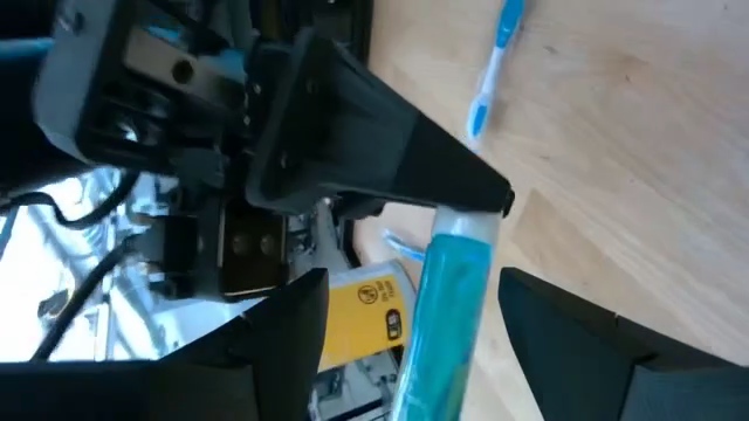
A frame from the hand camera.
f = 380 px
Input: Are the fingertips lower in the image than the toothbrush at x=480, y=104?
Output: Yes
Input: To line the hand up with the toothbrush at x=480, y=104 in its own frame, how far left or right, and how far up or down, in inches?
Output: 2.4 inches to the right, 1.5 inches up
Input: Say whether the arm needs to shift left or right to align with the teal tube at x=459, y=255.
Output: Right
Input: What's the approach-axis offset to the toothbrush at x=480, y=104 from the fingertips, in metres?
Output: 0.179 metres
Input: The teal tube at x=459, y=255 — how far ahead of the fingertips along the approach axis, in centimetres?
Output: 1.0 centimetres
